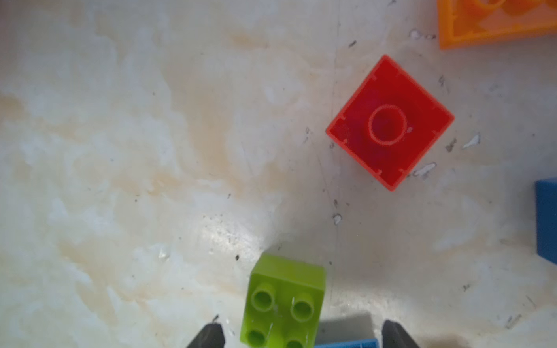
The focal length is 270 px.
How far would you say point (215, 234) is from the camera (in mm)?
134

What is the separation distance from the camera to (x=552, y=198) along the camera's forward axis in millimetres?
95

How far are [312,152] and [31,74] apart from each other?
14.2 centimetres

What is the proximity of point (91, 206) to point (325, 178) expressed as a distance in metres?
0.120

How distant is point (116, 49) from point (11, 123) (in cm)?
6.7

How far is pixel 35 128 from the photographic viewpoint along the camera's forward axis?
0.479 feet

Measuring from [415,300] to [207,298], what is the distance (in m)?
0.101

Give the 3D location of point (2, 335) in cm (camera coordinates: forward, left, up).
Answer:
(16.6, 15.6, -8.6)

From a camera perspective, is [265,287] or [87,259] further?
[87,259]

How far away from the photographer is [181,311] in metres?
0.142

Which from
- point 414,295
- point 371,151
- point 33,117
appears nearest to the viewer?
point 371,151

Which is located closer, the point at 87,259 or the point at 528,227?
the point at 528,227

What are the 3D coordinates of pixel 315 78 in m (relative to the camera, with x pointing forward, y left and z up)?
(0.116, -0.017, 0.039)

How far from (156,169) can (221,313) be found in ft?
0.244

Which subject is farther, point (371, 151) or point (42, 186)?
point (42, 186)

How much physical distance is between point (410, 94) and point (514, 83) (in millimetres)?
51

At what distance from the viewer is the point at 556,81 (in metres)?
0.096

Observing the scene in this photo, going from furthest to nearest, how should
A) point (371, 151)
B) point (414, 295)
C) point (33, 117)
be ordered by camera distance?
point (33, 117) → point (414, 295) → point (371, 151)

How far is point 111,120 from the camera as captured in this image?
13.8 centimetres

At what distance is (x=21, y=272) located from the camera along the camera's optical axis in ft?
0.519

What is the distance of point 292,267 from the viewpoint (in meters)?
0.118

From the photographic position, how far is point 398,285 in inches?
4.63

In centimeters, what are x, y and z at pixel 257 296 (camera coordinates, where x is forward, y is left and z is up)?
(11.0, 0.8, -4.7)
